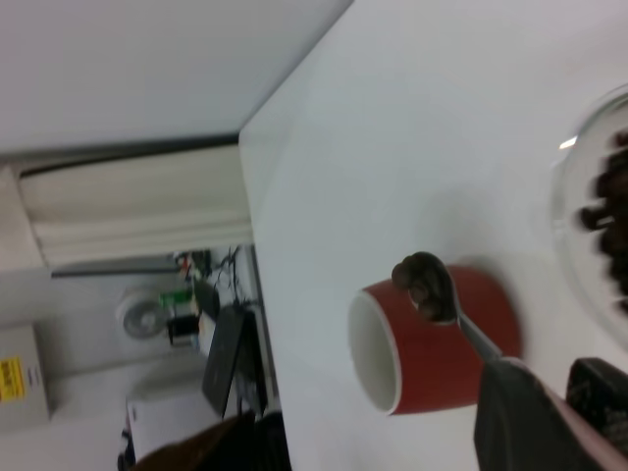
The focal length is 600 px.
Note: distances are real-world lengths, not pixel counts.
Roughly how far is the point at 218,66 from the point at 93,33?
0.150 m

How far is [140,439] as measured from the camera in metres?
2.621

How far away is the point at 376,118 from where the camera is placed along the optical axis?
510mm

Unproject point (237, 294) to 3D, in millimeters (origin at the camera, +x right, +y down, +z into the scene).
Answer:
(-194, 149, 1635)

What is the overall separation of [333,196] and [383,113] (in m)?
0.151

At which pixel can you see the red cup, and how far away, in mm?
(431,343), 342 mm

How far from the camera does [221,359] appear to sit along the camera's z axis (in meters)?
1.548

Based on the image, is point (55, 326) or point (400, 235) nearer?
point (400, 235)

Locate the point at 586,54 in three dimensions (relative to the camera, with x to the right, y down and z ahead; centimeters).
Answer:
(13.4, -9.0, 29.2)

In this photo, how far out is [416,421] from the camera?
532mm

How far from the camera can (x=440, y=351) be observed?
1.127 feet

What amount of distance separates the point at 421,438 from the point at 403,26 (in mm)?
344

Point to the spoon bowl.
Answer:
(427, 285)

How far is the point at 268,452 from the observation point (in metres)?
2.061

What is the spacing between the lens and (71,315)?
281.6 cm

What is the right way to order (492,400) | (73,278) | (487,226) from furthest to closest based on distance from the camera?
(73,278)
(487,226)
(492,400)

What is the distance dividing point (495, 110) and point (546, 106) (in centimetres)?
4.3

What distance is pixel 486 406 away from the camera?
0.120 meters

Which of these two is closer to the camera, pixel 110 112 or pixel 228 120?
pixel 110 112
